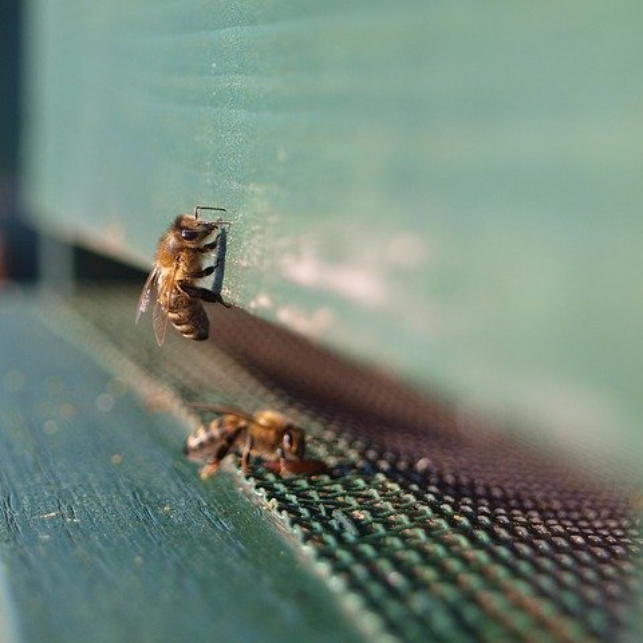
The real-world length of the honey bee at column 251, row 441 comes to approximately 1.3 cm.
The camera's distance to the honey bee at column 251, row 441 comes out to 16.1 cm.
